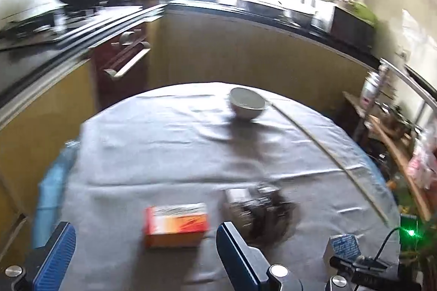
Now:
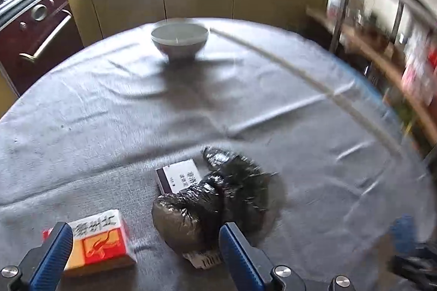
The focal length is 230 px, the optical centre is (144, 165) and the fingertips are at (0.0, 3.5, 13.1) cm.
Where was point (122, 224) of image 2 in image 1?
[206, 213]
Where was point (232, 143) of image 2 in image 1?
[270, 186]
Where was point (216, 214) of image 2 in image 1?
[263, 219]
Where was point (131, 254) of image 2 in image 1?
[201, 238]
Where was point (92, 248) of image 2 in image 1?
[186, 223]
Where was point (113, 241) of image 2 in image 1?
[201, 222]
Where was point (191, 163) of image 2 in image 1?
[246, 190]
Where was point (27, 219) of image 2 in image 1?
[117, 200]
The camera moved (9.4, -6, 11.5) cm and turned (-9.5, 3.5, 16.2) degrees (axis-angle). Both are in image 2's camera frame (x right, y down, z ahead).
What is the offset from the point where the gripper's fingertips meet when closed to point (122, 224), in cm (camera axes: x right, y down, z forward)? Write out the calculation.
In image 1: (206, 213)
Lens distortion: small
Without the rotation = (206, 213) rotated by (9.5, -3.5, -16.2) degrees = (196, 158)
Disparity in x = 196 - 122 = 74 px
Pixels from centre = 196 - 144 = 52 px
Depth = (focal length * move right - pixels from centre * move ahead) / disparity = (230 * 9.4 - 52 * 11.5) / 74 = (2162 - 598) / 74 = 1564 / 74 = 21.1 cm
Right of the camera: about -2.1 cm
Down from the camera: about 5.6 cm
Offset = (right, down, depth) - fingertips = (-2.1, 5.6, 21.1) - (0.0, 3.5, 13.1) = (-2.1, 2.1, 8.0) cm
Between the fingers? no
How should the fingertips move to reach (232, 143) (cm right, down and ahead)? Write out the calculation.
In image 1: (270, 186)
Lens distortion: noticeable, but triangulation still works here
Without the rotation = (270, 186) rotated by (9.5, -3.5, -16.2) degrees = (249, 115)
Disparity in y = 115 - 143 = -28 px
Pixels from centre = 115 - 165 = -50 px
Depth = (focal length * move down - pixels from centre * move ahead) / disparity = (230 * (-6) - (-50) * 11.5) / (-28) = (-1380 - (-575)) / (-28) = -805 / (-28) = 28.8 cm
Right of the camera: about 11.7 cm
Down from the camera: about -2.9 cm
Offset = (right, down, depth) - fingertips = (11.7, -2.9, 28.8) - (0.0, 3.5, 13.1) = (11.7, -6.4, 15.7) cm
Between the fingers? no
